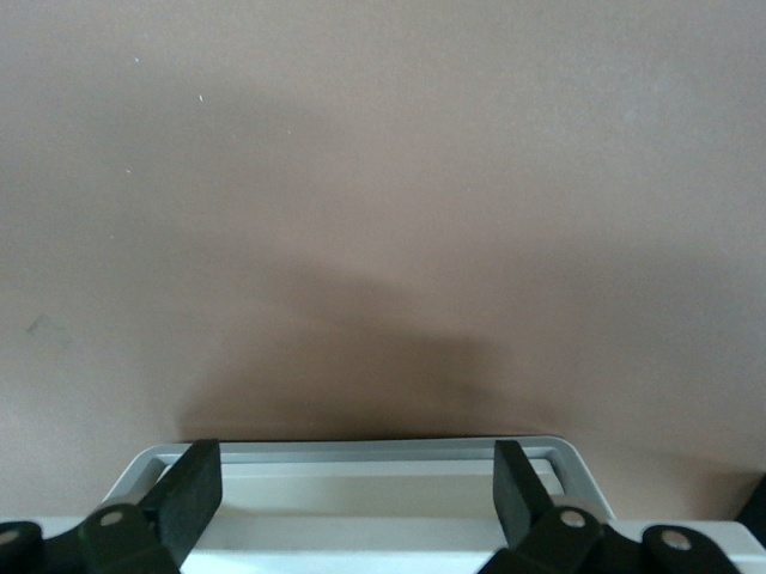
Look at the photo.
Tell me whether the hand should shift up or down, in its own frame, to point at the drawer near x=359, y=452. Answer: Down.
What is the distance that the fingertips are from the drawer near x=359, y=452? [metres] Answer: Approximately 0.140 m.
